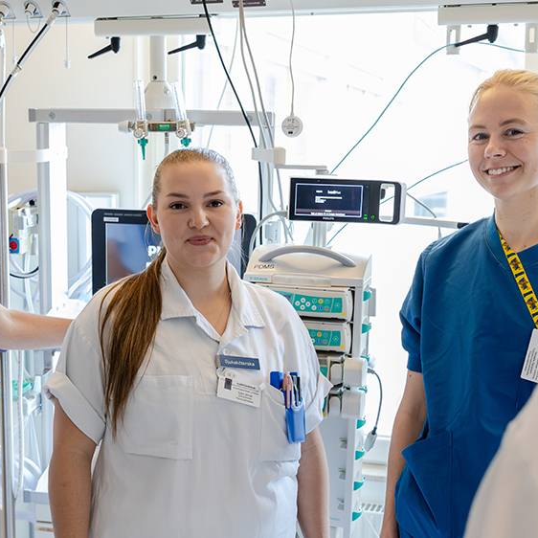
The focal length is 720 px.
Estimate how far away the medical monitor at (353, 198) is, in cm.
186.6
